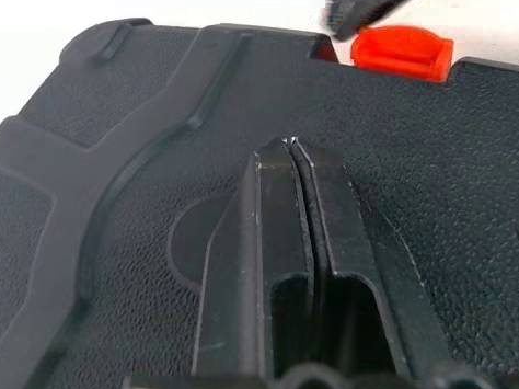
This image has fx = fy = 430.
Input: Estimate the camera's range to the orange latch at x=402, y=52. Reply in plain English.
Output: The estimated depth of the orange latch at x=402, y=52 from the camera is 11.6 centimetres.
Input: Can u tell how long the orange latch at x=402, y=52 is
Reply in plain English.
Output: Tip to tip, the orange latch at x=402, y=52 measures about 2.6 centimetres.
